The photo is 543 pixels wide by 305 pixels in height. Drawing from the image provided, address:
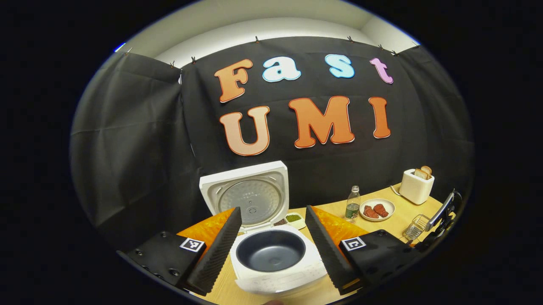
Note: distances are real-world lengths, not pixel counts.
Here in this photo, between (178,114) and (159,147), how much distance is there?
0.35 meters

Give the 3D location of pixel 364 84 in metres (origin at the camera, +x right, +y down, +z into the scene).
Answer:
(0.593, -0.509, 0.602)

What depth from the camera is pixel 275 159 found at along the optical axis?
0.79m

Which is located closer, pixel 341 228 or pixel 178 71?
pixel 341 228

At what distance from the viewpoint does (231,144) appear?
840 millimetres

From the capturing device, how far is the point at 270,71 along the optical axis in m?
0.70

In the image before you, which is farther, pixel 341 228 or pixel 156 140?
pixel 156 140

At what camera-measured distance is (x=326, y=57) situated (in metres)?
0.61

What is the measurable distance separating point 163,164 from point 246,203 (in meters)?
0.60

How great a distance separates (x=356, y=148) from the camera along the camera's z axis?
0.68 meters

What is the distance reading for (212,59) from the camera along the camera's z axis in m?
0.74

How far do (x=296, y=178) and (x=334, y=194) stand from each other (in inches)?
11.05

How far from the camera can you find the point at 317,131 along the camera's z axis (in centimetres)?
71.2

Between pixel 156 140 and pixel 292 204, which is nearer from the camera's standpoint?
pixel 156 140

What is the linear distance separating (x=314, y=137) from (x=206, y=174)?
79.3 centimetres

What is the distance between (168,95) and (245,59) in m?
0.62

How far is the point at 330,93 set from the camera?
0.66 meters

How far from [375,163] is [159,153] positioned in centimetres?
129.6

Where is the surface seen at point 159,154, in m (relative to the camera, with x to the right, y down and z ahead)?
(-0.634, -0.001, 0.574)

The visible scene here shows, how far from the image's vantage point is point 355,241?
6.1 centimetres

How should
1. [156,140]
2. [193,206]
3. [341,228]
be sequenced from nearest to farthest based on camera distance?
[341,228]
[156,140]
[193,206]

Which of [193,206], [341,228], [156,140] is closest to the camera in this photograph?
[341,228]

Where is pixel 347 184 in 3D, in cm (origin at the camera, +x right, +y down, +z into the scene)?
(46.9, 21.4, 72.7)
